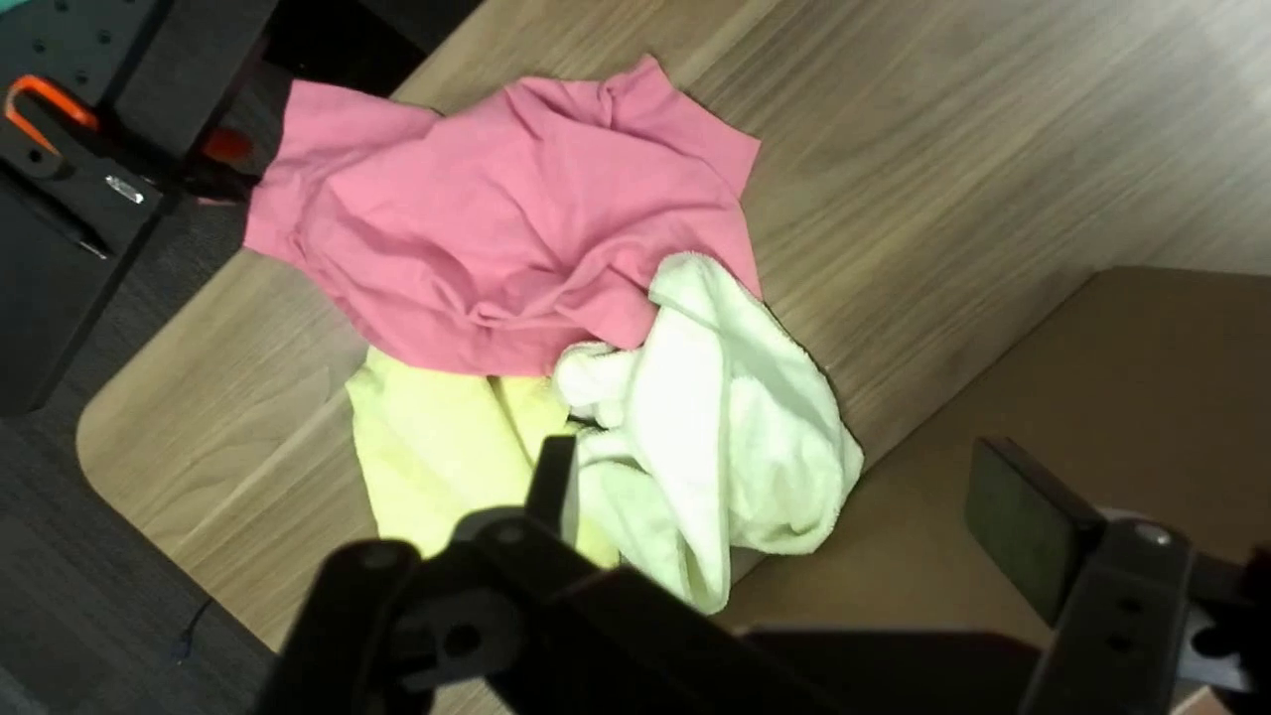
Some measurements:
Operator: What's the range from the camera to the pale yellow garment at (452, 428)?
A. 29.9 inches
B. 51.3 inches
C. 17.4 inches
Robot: C
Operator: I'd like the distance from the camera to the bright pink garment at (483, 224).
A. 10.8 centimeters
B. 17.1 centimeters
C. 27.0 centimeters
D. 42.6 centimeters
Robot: D
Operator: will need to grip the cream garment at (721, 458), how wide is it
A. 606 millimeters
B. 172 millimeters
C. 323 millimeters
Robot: B
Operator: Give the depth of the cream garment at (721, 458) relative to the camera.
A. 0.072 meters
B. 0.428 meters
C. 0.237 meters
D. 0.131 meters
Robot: B
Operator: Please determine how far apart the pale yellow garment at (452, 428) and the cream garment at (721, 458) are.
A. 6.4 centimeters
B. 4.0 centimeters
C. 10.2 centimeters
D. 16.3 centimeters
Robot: D
